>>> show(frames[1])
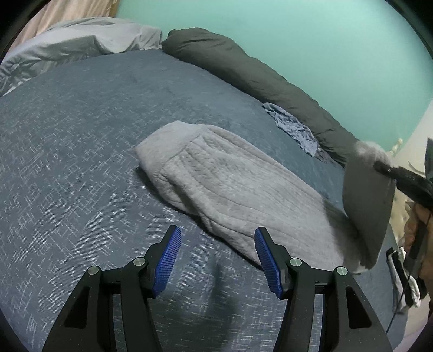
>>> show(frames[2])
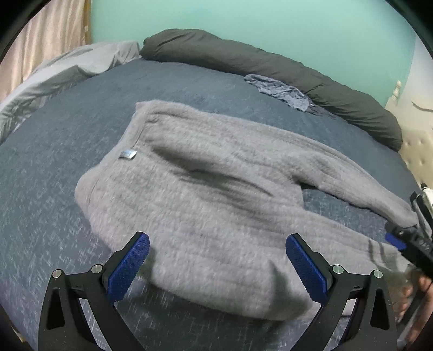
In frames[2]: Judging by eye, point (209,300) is 12.2 centimeters from the camera.
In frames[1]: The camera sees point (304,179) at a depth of 42.0 centimeters.
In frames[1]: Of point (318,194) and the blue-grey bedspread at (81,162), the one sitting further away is point (318,194).
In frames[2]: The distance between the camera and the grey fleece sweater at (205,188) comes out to 20.2 centimeters.
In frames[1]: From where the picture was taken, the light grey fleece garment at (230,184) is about 21.4 centimeters away.
